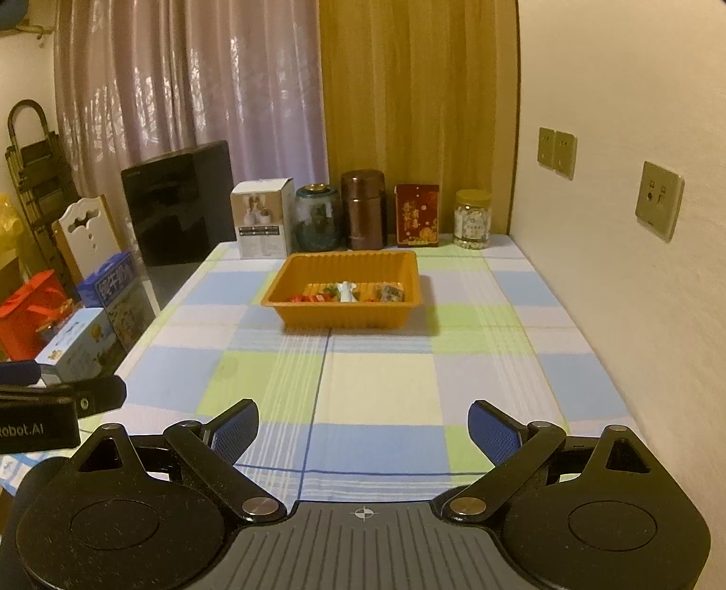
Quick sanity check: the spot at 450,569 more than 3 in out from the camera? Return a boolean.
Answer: False
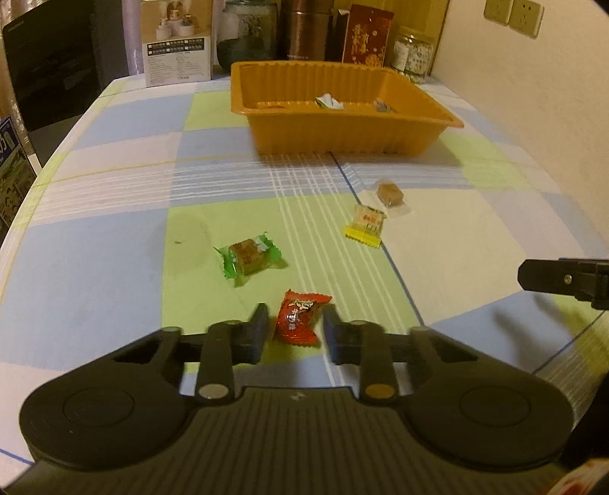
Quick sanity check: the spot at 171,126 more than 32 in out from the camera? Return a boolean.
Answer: False
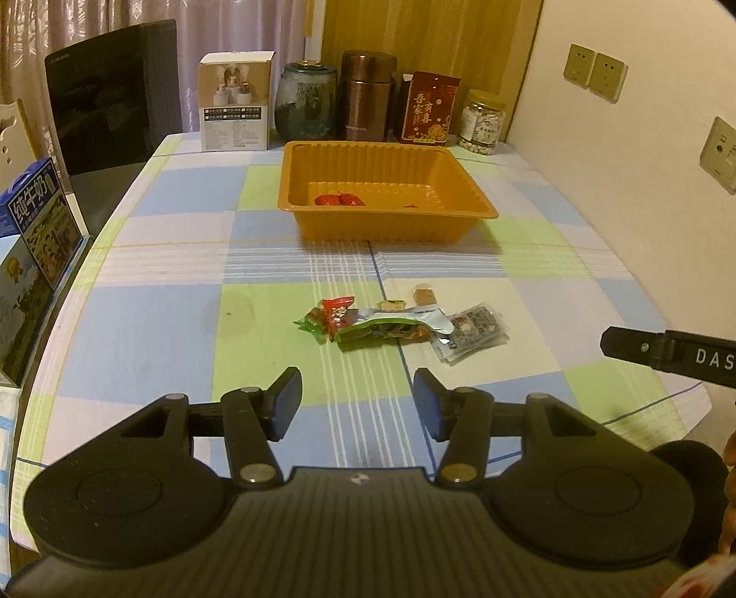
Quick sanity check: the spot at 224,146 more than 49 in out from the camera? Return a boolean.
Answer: False
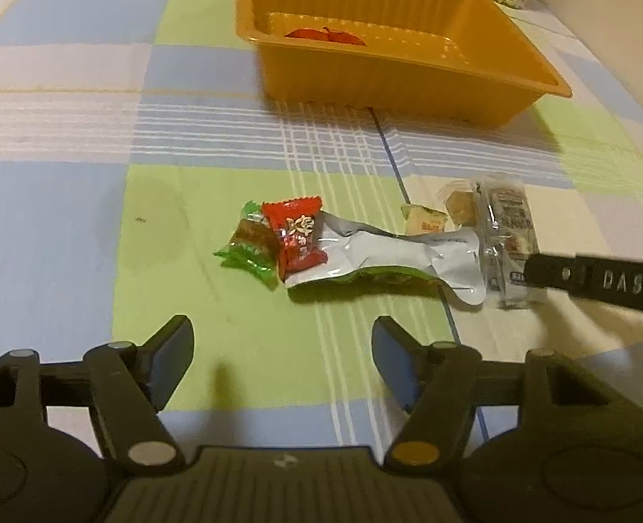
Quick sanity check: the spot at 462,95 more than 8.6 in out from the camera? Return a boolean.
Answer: True
